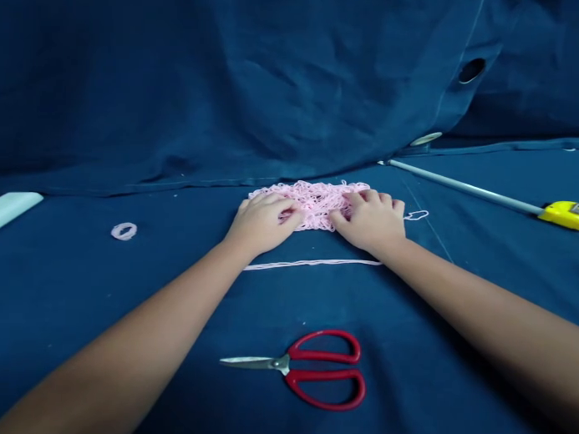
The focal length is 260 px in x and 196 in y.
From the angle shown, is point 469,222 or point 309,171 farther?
point 309,171

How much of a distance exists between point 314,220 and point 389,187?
0.20m

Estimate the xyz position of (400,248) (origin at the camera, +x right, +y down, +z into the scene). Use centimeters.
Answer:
(14.2, 5.3, 33.7)

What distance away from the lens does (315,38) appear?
354 mm

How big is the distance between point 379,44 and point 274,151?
0.29 m

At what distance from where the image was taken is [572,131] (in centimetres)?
56.6

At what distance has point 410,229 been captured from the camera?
436 millimetres

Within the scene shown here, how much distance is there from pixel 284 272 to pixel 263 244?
5.9 cm

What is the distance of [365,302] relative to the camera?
0.34 m

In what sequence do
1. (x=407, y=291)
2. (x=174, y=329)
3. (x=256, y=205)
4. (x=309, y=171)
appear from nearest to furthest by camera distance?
(x=174, y=329) → (x=407, y=291) → (x=256, y=205) → (x=309, y=171)

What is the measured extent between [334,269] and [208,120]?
411 millimetres

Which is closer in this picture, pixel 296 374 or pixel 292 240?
pixel 296 374

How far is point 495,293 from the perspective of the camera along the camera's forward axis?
0.28 metres

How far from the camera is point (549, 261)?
358mm

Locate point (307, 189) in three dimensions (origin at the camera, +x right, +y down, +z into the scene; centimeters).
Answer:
(3.4, -7.3, 50.4)

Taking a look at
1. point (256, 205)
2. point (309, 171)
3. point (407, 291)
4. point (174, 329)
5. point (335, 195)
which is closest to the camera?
point (174, 329)

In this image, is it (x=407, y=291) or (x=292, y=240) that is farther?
(x=292, y=240)

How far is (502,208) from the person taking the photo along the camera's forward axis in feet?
1.45

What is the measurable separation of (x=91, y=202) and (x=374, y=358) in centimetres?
60.8

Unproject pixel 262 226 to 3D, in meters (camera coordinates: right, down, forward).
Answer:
(-0.040, 0.016, 0.391)

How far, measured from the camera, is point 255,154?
1.724 feet

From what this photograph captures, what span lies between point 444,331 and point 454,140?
56.9 centimetres

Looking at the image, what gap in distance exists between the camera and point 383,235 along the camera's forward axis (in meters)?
0.35
